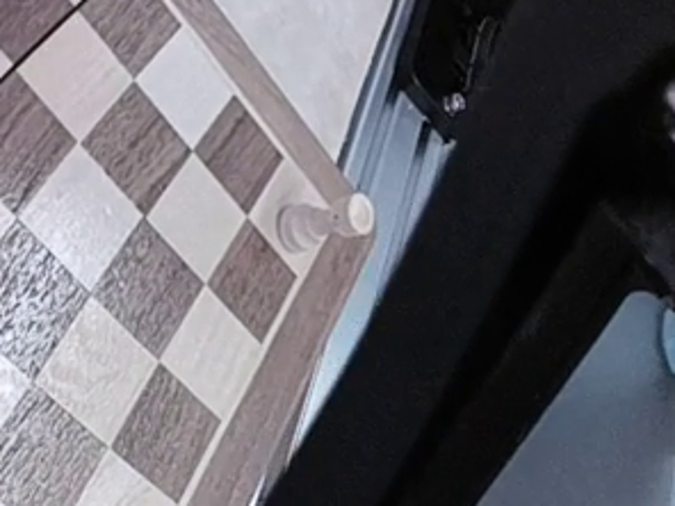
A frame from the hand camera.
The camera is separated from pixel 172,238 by 0.24 meters.
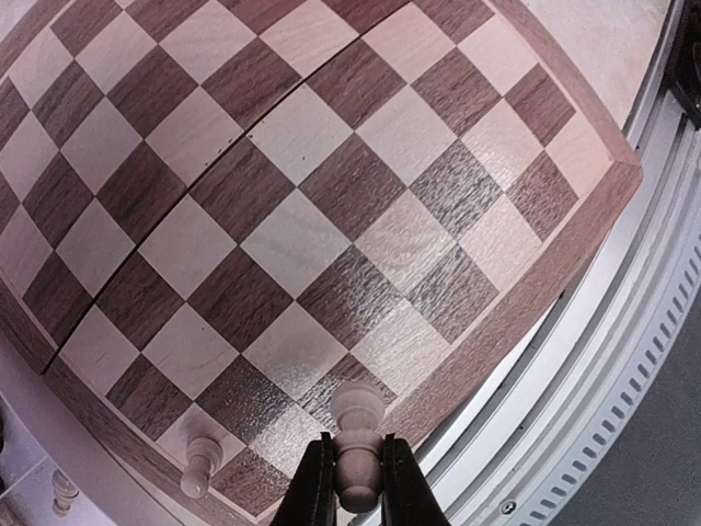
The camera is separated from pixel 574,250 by 0.16 meters.
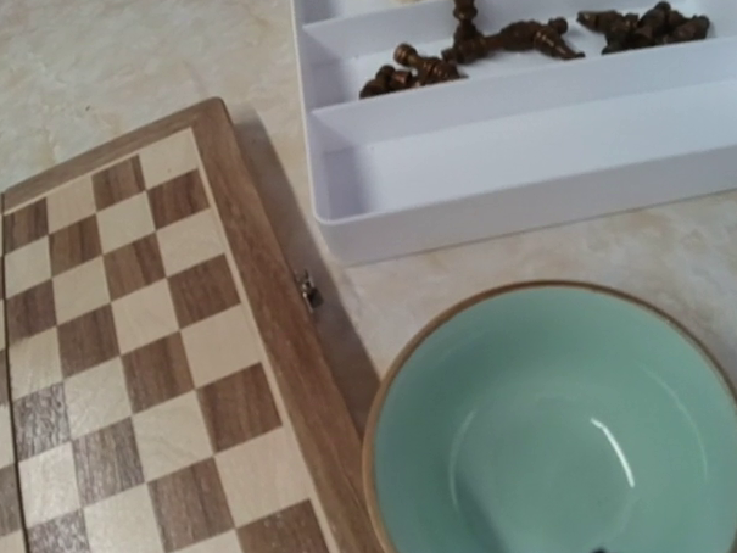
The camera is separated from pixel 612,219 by 0.29 meters.
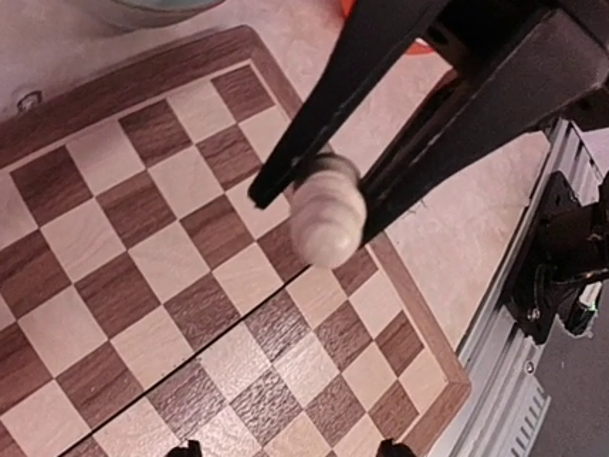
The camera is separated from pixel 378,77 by 0.10 meters.
